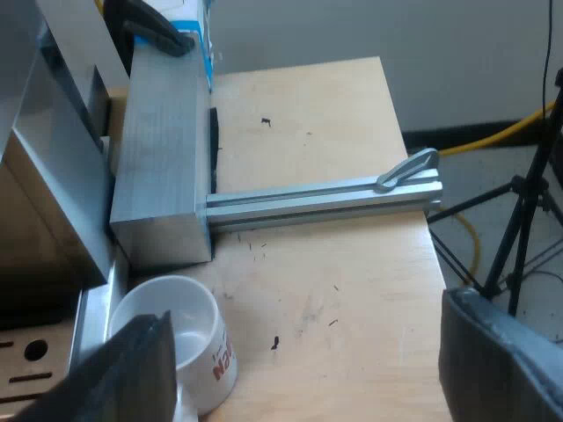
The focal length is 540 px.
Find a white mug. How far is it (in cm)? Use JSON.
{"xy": [206, 358], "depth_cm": 38.8}
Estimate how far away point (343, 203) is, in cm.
54.1
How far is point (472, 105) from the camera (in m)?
1.503
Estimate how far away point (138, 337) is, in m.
0.097
